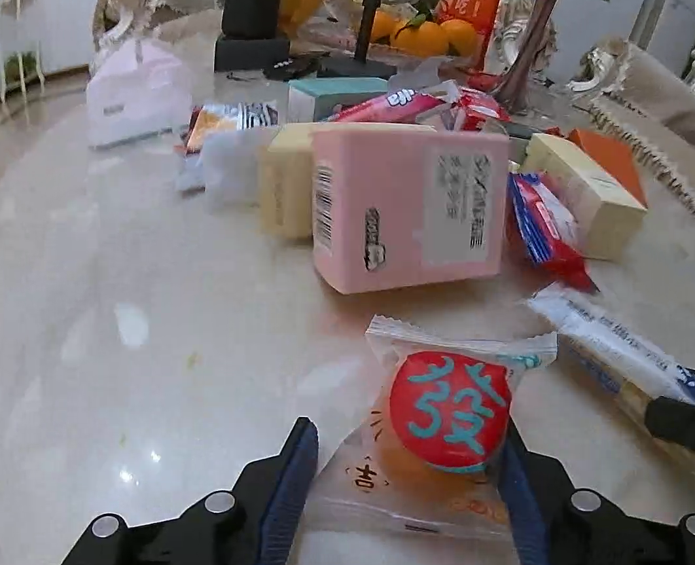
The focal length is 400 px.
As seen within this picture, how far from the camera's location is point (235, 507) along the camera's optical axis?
0.232 feet

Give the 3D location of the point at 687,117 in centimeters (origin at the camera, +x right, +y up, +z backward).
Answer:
(125.1, 69.5, -103.2)

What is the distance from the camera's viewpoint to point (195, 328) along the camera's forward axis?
6.05 inches

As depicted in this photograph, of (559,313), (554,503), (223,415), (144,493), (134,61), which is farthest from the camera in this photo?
(134,61)

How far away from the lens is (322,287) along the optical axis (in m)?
0.179

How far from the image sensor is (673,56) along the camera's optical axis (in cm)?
197.3

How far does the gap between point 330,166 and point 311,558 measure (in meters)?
0.123

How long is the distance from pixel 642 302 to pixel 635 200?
69 millimetres

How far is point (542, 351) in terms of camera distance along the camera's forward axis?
0.099 m

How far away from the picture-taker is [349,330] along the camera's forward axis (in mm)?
162

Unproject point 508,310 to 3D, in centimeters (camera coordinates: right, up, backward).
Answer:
(7.7, -1.3, -18.2)

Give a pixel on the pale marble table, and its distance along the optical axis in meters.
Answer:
(75,363), 0.132 meters

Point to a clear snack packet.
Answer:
(442, 435)

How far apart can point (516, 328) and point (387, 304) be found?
6.2 centimetres

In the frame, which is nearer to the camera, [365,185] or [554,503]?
[554,503]

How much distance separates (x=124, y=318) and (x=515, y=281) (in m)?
0.191

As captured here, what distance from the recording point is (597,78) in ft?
3.588

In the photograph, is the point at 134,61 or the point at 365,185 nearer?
the point at 365,185

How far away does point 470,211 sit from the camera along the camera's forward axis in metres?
0.145
